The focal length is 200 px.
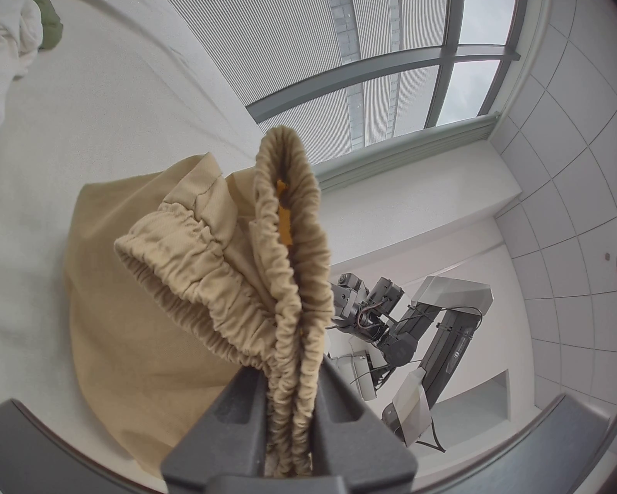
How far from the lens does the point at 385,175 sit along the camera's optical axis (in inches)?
79.21

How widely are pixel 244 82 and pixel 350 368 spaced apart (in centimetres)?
284.3

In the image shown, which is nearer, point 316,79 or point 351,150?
point 316,79

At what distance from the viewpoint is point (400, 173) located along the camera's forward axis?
1988mm

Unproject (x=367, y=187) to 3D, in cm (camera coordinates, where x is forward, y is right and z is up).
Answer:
(202.8, 61.9, 61.5)

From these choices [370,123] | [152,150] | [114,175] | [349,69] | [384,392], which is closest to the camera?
[114,175]

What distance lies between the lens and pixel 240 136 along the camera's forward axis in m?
0.696

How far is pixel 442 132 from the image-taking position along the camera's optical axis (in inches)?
64.54

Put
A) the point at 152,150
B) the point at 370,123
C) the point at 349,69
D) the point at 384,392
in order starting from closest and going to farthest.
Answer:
the point at 152,150
the point at 349,69
the point at 370,123
the point at 384,392

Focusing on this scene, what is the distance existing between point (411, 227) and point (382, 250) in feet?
1.225

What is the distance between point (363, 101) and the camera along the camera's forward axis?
1.304m

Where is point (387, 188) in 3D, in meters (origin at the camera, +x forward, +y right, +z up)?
(1.993, 0.826, 0.602)

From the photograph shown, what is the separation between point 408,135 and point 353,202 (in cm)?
85.0

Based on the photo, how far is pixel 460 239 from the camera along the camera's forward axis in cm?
238.4

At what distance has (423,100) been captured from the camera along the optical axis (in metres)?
1.422

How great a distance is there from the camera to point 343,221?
2.024 meters

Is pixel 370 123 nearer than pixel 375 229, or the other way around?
pixel 370 123

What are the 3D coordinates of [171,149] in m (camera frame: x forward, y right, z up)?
(0.280, -0.238, 0.172)

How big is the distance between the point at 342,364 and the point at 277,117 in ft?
8.369

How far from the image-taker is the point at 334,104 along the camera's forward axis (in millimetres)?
1258

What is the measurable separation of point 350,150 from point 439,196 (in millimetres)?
1059

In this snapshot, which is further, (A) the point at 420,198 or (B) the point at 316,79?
(A) the point at 420,198

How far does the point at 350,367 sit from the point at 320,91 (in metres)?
2.657
